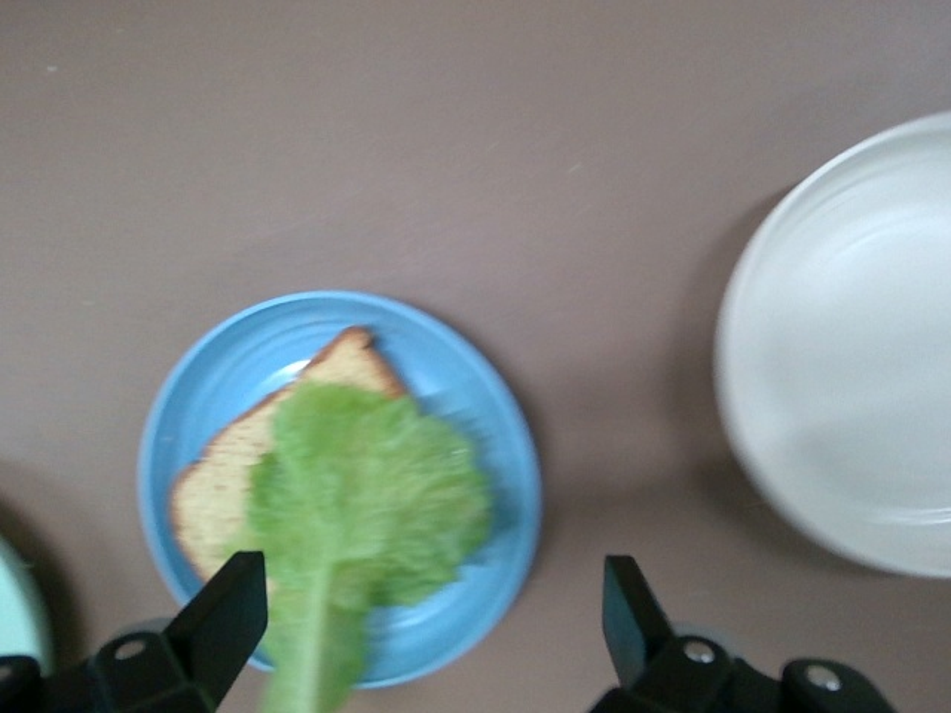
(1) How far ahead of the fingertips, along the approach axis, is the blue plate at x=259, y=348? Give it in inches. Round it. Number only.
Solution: 5
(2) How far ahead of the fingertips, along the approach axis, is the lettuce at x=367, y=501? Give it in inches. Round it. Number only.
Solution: 4
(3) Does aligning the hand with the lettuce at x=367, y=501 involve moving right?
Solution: no
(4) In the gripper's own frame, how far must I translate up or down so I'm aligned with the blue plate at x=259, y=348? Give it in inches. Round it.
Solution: up by 2
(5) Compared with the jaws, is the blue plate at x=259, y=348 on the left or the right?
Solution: left
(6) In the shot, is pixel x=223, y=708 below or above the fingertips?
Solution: below
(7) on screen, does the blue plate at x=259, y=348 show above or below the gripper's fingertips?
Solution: above
